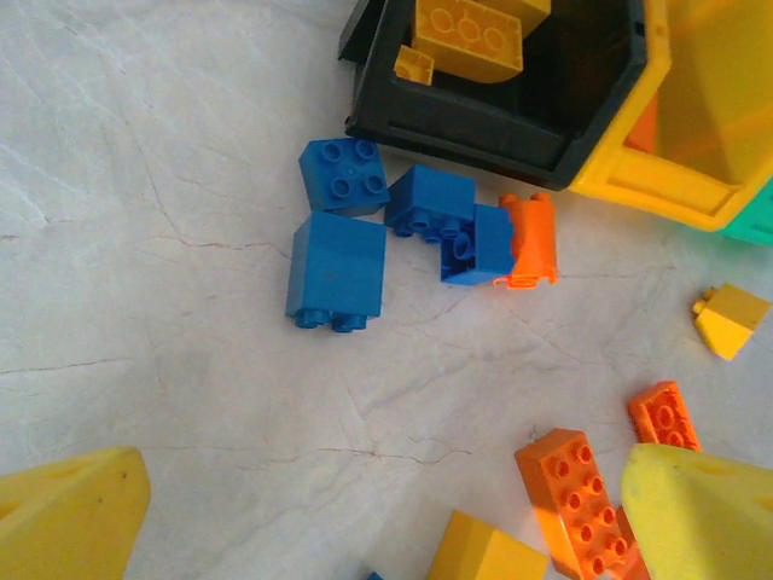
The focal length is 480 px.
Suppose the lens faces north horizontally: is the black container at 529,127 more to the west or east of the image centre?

east

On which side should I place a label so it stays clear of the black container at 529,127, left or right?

left

